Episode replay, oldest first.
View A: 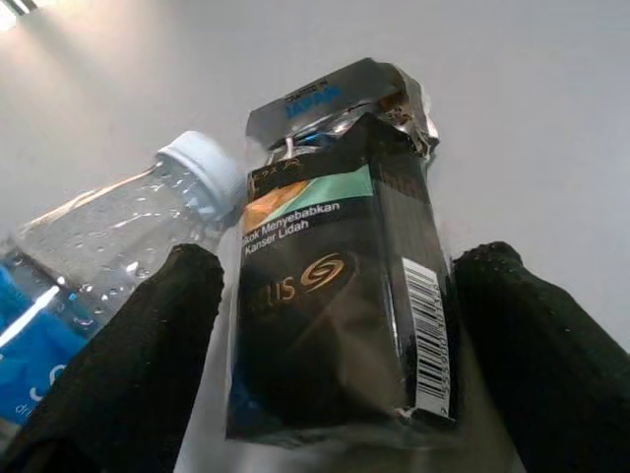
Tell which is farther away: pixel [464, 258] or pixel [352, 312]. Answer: pixel [464, 258]
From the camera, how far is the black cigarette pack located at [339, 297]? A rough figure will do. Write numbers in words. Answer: seventy-nine millimetres
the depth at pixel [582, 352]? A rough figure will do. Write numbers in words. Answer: sixty-one millimetres
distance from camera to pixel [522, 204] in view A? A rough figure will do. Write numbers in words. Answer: one hundred twenty-one millimetres
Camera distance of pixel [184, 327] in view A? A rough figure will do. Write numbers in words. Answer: seventy-seven millimetres
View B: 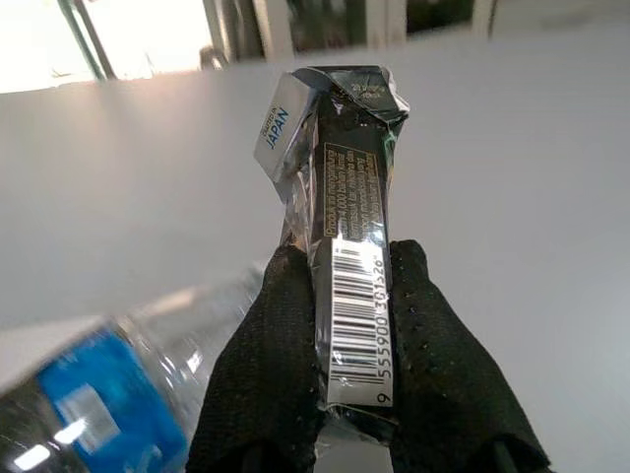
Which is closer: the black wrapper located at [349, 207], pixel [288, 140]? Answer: the black wrapper located at [349, 207]
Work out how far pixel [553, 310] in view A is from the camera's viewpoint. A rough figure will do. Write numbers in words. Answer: sixty-seven millimetres
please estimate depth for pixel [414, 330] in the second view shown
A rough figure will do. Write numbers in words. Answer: sixty-three millimetres
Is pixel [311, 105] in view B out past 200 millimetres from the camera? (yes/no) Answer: no
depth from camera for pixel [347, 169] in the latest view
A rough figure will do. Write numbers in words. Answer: eighty-eight millimetres
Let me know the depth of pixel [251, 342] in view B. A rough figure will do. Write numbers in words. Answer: sixty millimetres
